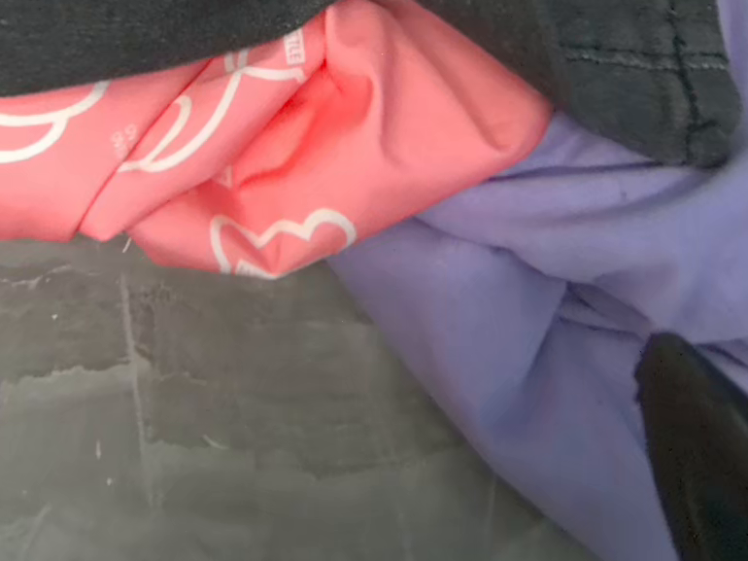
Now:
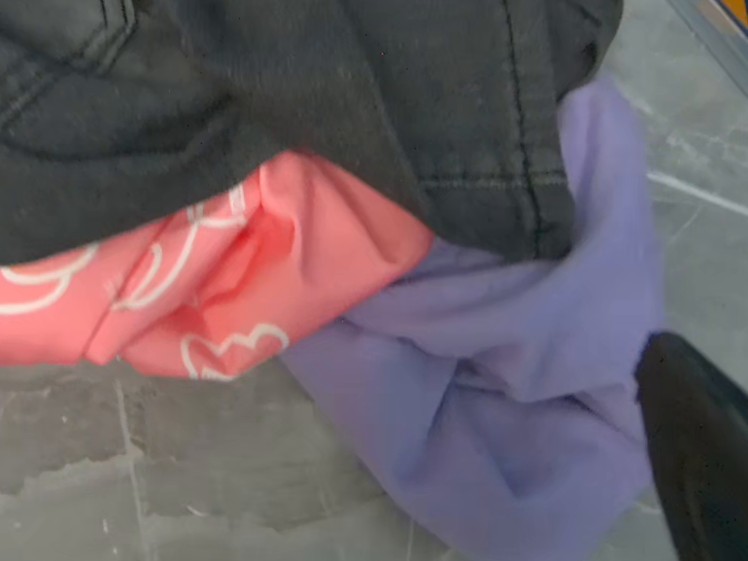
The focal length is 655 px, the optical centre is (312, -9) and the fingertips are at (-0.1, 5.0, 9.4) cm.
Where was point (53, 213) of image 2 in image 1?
[46, 28]
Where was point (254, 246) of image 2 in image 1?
[310, 114]
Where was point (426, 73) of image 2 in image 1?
out of view
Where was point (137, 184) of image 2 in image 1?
[163, 3]
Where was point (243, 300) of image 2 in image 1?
[294, 180]
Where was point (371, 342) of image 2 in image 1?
[458, 251]
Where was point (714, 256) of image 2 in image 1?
out of view
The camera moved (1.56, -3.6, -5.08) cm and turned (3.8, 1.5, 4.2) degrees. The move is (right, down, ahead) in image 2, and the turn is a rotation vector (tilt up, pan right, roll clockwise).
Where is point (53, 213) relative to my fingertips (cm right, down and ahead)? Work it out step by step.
Same point in image 1: (46, 28)
Lens distortion: small, but non-square pixels can throw off triangulation
Depth ≈ 17.2 cm
Right of the camera ≈ -6.8 cm
Down from the camera ≈ 5.4 cm
From the fingertips = (right, down, depth) - fingertips = (-6.8, 5.4, 17.2) - (-0.1, 5.0, 9.4) = (-6.7, 0.4, 7.8) cm
Between the fingers? no
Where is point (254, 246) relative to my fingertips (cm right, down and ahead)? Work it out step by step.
Same point in image 1: (310, 114)
Lens distortion: small, but non-square pixels can throw off triangulation
Depth ≈ 19.9 cm
Right of the camera ≈ -1.8 cm
Down from the camera ≈ 7.2 cm
From the fingertips = (right, down, depth) - fingertips = (-1.8, 7.2, 19.9) - (-0.1, 5.0, 9.4) = (-1.7, 2.2, 10.5) cm
Between the fingers? no
